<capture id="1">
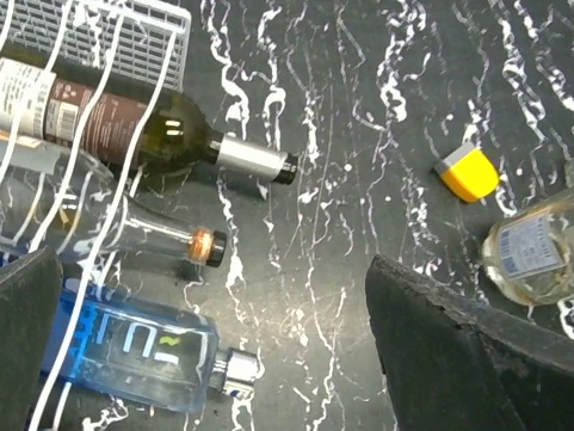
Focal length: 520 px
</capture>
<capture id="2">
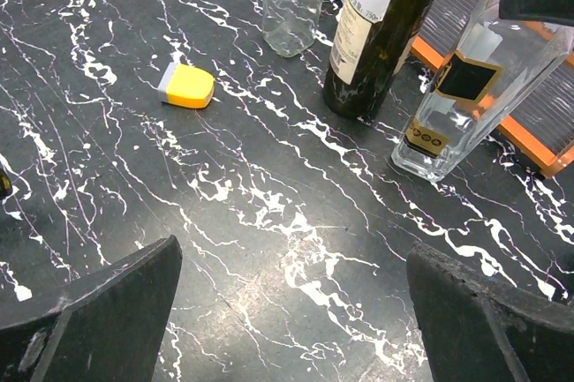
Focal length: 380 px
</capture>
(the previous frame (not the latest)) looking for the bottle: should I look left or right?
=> left
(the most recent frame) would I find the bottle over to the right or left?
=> right
